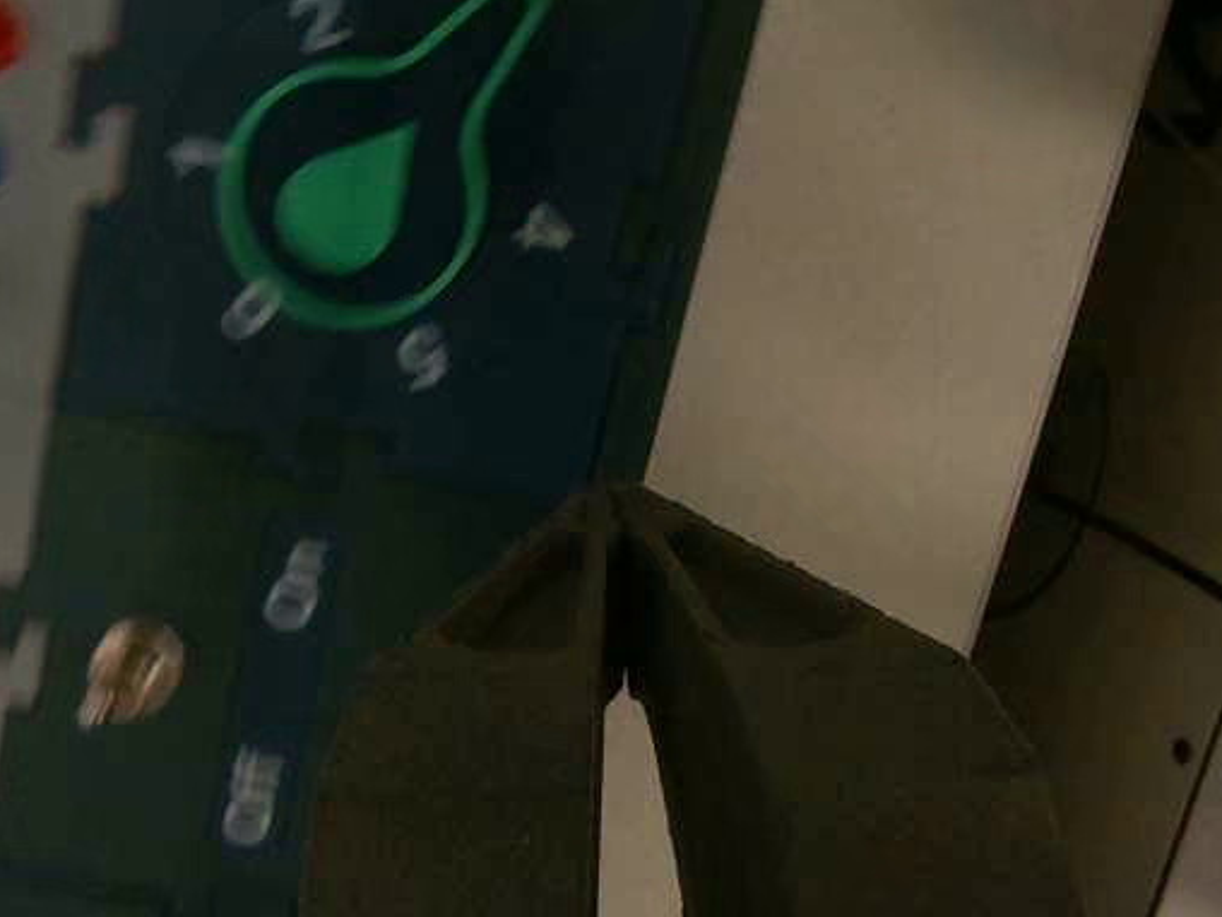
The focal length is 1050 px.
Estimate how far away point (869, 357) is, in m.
0.28
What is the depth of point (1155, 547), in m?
0.41
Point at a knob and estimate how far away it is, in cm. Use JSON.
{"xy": [362, 193], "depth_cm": 16.3}
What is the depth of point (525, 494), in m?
0.19
